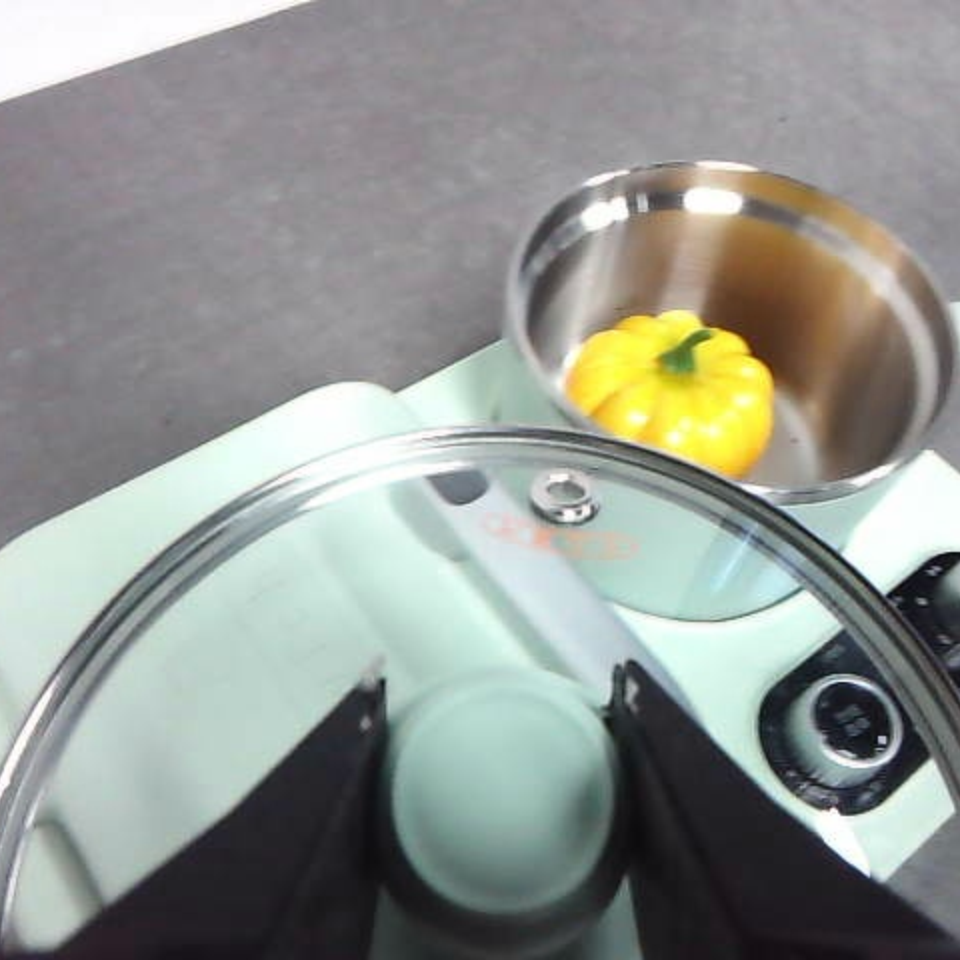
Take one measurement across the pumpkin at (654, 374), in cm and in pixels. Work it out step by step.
Actual span ≈ 7.8 cm
Edges: (583, 346), (772, 421)
Span in the image = sqrt((772 - 583)^2 + (421 - 346)^2) = 203 px
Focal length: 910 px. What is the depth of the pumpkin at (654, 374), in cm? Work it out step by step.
Depth = focal length * actual span / span in the image = 910 * 7.8 / 203 = 35.0 cm
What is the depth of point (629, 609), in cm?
33.7
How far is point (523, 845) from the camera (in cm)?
9.5
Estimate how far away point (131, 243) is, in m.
0.510
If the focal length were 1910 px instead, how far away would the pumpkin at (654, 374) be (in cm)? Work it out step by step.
Depth = focal length * actual span / span in the image = 1910 * 7.8 / 203 = 73.4 cm
